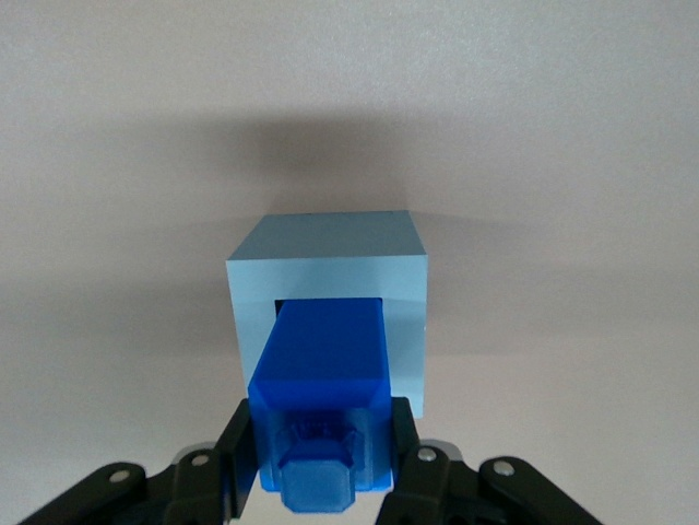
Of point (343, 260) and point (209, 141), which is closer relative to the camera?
point (343, 260)

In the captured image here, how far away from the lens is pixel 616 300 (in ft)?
0.927

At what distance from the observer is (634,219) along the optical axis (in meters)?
0.263

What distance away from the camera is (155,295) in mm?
285

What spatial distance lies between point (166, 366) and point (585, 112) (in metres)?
0.322

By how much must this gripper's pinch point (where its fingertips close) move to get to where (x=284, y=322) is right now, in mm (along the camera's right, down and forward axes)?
(-20, -28, 24)

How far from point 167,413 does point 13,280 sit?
0.141 metres

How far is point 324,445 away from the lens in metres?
0.129

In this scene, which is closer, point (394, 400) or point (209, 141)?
point (394, 400)

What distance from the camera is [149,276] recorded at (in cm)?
28.0

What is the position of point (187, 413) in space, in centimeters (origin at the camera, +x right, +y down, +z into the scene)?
(-12.8, 11.5, 32.0)

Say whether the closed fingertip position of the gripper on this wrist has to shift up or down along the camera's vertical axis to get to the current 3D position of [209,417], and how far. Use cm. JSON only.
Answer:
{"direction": "down", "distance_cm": 6.5}

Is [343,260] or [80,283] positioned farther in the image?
[80,283]

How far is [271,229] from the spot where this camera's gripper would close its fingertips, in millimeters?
116

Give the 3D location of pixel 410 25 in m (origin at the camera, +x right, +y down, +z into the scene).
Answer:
(0.030, -0.128, 0.226)

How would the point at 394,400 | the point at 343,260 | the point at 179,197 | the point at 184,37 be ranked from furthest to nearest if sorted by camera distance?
the point at 179,197 → the point at 184,37 → the point at 343,260 → the point at 394,400

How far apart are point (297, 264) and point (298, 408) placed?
2.91 inches

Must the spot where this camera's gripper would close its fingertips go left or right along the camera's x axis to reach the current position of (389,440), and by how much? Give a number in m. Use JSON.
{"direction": "right", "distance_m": 0.021}

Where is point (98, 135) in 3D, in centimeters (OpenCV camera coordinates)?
(-15.2, -7.6, 24.7)

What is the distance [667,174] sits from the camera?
25.2 cm

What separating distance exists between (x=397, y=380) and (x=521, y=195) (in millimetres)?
137

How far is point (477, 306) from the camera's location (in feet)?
0.936

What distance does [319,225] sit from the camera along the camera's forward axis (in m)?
0.241

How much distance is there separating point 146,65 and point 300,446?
221 mm

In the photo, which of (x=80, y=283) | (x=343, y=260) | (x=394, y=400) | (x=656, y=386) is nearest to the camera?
(x=394, y=400)

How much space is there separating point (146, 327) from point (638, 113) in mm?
340

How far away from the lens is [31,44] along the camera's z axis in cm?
23.1
